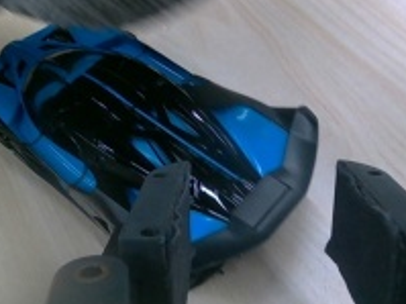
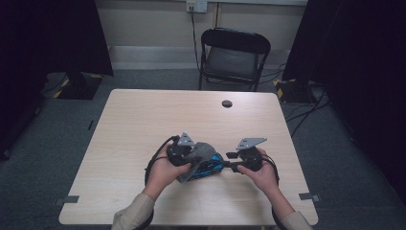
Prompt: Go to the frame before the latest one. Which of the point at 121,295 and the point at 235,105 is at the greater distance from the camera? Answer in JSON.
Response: {"value": "point at 235,105"}

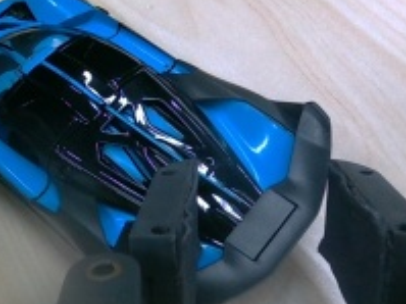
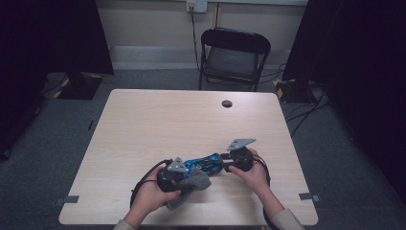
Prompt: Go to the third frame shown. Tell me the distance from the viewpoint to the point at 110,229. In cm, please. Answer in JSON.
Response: {"value_cm": 9.2}

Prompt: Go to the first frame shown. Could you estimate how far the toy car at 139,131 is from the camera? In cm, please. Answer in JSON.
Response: {"value_cm": 14.5}

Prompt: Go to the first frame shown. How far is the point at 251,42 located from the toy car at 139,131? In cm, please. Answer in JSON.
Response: {"value_cm": 9.0}

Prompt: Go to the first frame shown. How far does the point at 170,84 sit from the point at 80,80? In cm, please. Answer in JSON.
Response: {"value_cm": 3.2}

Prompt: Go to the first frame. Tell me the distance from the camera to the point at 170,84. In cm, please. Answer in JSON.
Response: {"value_cm": 15.6}

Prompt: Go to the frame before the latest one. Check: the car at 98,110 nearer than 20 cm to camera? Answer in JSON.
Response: {"value": true}

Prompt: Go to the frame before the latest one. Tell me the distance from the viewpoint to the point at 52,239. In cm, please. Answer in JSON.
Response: {"value_cm": 14.1}

